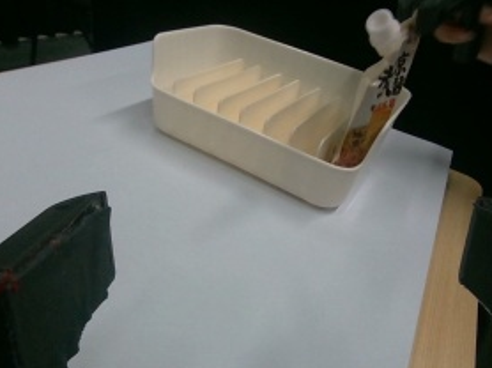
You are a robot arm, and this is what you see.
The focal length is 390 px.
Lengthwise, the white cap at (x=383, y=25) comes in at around 34 millimeters.
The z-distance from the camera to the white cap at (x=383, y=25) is 290 millimeters.
